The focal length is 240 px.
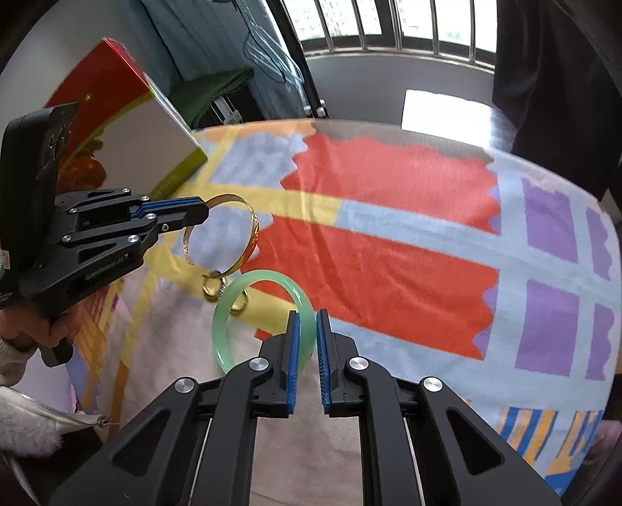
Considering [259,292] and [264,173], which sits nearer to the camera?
[259,292]

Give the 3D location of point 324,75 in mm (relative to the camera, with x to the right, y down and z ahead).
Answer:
(70, -697, 701)

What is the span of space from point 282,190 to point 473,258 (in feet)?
0.530

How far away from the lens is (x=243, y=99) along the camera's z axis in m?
0.685

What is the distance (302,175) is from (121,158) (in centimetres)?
20.5

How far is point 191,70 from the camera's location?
69.0 centimetres

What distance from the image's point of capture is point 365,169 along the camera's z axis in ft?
0.598

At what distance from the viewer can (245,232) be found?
197 millimetres

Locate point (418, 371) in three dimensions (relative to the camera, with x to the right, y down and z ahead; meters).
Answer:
(0.067, 0.065, 0.119)

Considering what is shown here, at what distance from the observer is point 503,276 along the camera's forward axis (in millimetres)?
119

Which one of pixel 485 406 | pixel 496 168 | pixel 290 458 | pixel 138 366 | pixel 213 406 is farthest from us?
pixel 138 366

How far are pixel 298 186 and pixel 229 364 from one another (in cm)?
15.1

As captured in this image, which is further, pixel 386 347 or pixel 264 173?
pixel 264 173

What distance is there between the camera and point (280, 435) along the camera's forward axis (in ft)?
0.420

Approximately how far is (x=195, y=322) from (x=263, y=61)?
2.032 ft

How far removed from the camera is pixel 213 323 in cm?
16.3

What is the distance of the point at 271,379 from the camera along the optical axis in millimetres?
73
